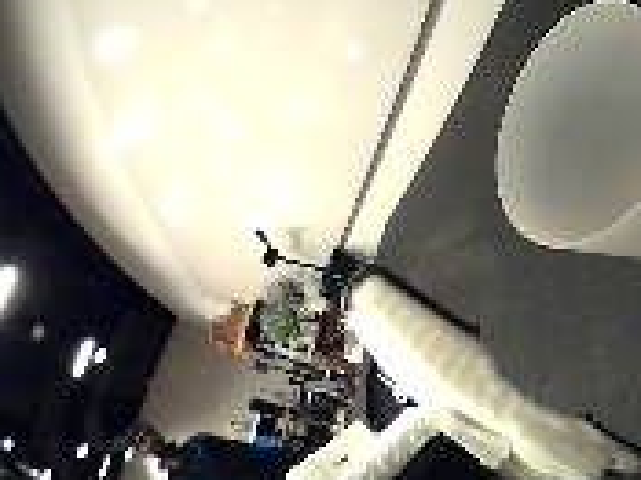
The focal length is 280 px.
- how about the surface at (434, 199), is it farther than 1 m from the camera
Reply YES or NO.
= NO
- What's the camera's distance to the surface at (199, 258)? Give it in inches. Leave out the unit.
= 81.2
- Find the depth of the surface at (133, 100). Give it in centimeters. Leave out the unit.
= 91.4
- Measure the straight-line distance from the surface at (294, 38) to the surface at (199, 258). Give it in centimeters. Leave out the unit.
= 183.3
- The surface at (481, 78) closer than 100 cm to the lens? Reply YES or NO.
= YES
